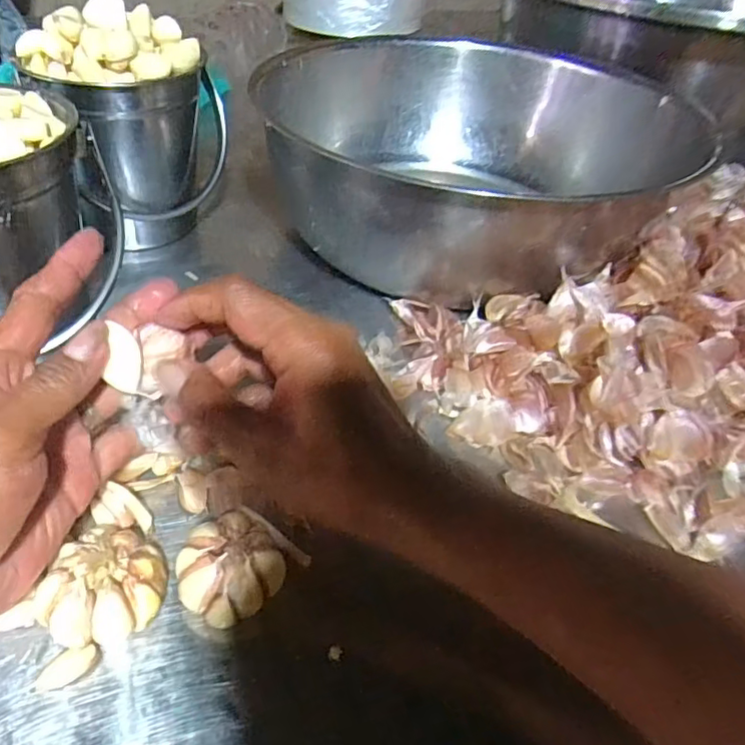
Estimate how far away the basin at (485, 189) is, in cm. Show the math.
Opposite edges: (248, 90), (718, 162)
Real size ≈ 40.2 cm
Size in the image = √((718 − 248)² + (162 − 90)²) = 475 px
Focal length ≈ 570 px
Distance = focal length × real size ÷ size in the image = 570 × 40.2 ÷ 475 = 48.2 cm
